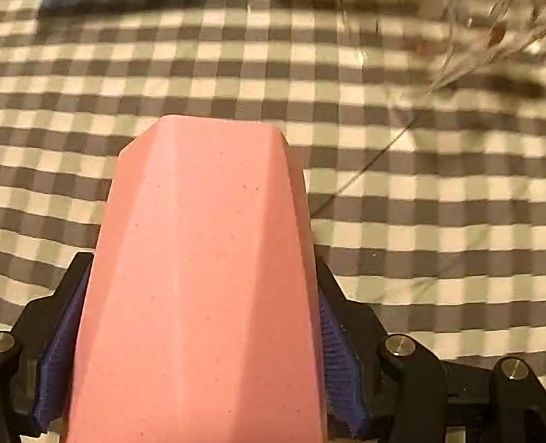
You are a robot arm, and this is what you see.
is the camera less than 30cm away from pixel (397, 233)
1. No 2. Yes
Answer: 2.
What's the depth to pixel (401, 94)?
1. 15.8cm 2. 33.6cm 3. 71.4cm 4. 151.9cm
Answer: 1.
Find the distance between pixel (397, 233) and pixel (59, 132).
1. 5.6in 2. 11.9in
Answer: 1.
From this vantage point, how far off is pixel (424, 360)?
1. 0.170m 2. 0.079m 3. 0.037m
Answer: 2.
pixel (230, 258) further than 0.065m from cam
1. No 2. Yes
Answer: 2.
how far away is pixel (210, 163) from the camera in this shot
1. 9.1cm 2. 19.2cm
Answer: 1.
